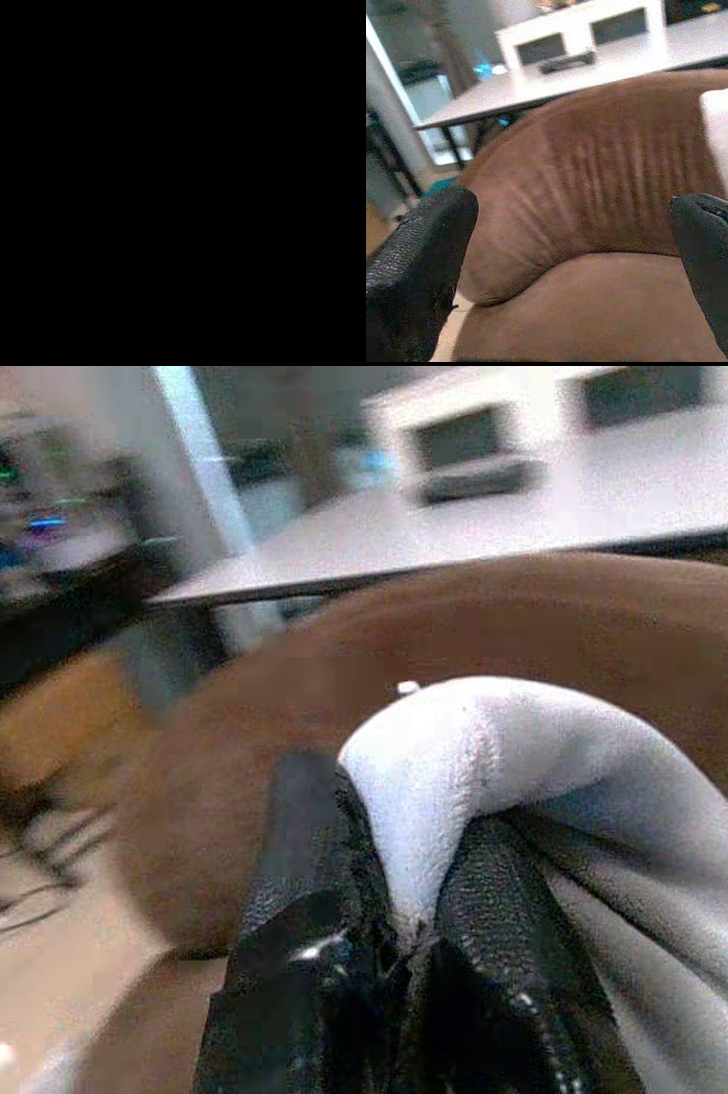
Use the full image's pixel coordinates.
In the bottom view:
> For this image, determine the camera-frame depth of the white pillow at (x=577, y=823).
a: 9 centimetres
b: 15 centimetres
a
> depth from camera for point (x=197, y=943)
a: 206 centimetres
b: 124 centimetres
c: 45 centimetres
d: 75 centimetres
d
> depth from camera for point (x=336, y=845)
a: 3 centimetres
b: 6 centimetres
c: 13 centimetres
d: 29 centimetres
b
